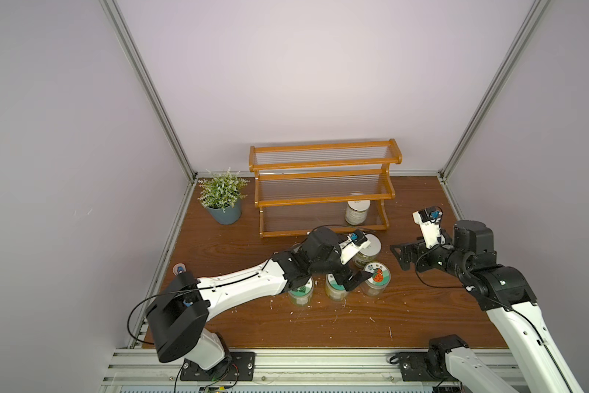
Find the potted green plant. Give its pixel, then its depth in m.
(221, 195), 0.965 m
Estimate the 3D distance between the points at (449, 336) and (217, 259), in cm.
76.9
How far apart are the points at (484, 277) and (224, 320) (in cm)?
71.9
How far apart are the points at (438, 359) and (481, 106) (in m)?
0.865
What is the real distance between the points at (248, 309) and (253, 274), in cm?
39.9
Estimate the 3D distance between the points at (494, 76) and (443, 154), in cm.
35.0
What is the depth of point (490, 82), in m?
0.931
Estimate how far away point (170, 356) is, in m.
0.438
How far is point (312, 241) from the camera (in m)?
0.602
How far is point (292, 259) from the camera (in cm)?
61.7
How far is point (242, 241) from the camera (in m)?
1.030
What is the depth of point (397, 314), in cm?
84.4
